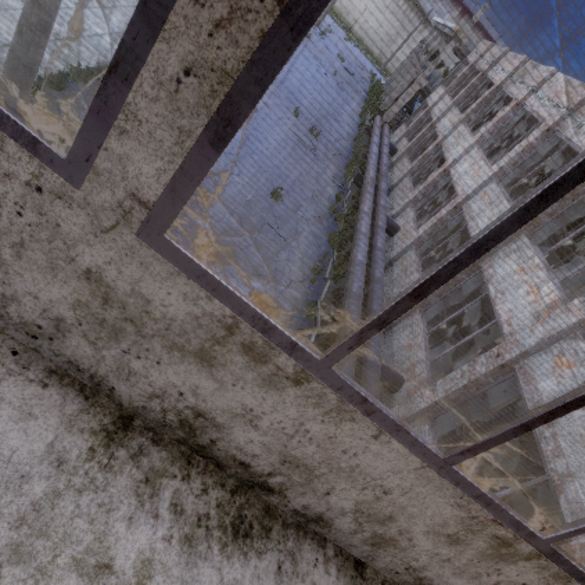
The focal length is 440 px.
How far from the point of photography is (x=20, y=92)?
8971mm

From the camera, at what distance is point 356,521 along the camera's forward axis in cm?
210

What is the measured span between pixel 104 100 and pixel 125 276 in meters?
0.55

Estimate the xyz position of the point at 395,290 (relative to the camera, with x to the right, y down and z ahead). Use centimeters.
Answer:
(371, 3, 1607)

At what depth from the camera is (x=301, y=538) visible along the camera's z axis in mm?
2114

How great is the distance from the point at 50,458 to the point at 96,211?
37.0 inches

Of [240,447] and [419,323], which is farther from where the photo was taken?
[419,323]

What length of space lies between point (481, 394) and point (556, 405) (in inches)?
334

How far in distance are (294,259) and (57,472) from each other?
13016 millimetres

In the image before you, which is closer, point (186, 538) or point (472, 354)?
point (186, 538)

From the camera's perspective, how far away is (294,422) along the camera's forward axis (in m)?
1.80

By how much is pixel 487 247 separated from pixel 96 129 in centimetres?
117

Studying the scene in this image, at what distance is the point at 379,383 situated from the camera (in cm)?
1062

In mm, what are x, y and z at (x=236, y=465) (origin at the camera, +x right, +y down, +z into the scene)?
(-269, 830, 2027)

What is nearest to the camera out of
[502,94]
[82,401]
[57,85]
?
[82,401]

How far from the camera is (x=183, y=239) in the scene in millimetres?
11227

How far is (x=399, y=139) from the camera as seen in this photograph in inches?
1298

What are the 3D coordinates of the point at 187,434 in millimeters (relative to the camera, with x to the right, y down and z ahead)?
(-481, 660, 1971)

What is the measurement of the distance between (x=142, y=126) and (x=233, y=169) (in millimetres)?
14729

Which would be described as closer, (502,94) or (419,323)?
(419,323)

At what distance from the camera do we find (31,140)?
4.57 ft

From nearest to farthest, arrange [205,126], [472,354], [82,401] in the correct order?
[205,126], [82,401], [472,354]

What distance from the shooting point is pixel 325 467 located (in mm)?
1923
